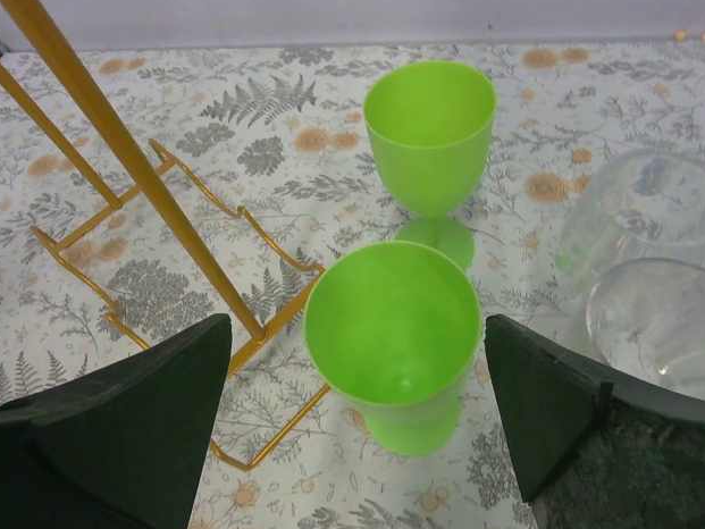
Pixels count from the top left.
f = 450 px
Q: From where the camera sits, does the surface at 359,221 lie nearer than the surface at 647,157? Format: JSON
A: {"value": false}
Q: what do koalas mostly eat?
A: koalas mostly eat eucalyptus leaves.
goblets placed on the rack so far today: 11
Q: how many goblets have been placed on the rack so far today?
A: 11 goblets have been placed on the rack so far today.
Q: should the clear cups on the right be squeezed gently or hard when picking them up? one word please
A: gently
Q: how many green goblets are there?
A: two green goblets
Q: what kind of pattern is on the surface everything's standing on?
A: leaves, ferns and flowers
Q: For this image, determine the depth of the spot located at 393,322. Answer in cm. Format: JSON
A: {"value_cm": 27.4}
